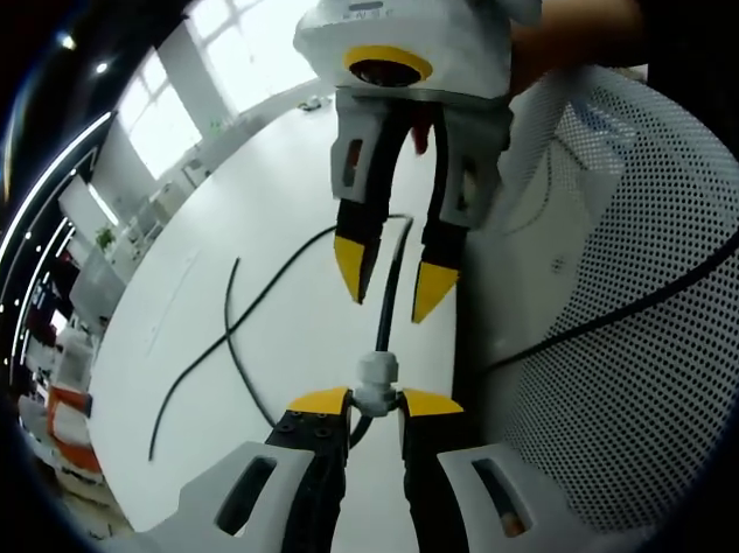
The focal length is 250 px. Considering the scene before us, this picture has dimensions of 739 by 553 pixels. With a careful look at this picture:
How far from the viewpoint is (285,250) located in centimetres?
38.0

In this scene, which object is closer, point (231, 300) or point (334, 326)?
point (334, 326)

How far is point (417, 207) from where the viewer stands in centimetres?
34.6

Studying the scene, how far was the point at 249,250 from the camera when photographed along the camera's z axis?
1.371 feet

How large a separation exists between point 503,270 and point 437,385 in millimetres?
126

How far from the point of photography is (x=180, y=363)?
11.91 inches

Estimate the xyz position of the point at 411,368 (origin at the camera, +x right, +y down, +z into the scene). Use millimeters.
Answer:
(38, 84, 213)

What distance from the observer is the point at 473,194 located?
0.099 metres

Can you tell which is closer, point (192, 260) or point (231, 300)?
point (231, 300)

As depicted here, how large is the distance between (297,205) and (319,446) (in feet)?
1.495

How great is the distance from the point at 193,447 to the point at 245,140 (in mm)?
1699

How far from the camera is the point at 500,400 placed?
16.7 centimetres

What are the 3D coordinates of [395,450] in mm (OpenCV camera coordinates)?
(21, 147, 170)

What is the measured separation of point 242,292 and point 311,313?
14.7cm

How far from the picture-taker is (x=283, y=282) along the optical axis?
0.334 m

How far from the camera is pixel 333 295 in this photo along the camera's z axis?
293mm

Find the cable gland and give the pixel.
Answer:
[377, 380]

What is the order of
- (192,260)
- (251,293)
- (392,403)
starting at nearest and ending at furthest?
(392,403), (251,293), (192,260)
